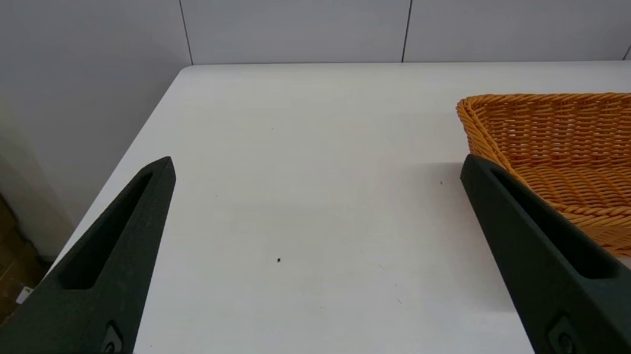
* **the orange-tan basket near (580, 160) depth estimate:** 46.1 cm
* **estimated depth of point (340, 252):** 37.2 cm
* **est. distance the orange-tan basket near (580, 160) to point (349, 89):** 33.8 cm
* **point (600, 29) distance to camera:** 70.6 cm
* **point (217, 132) z-depth:** 53.3 cm
* **point (349, 89) camera range:** 64.4 cm
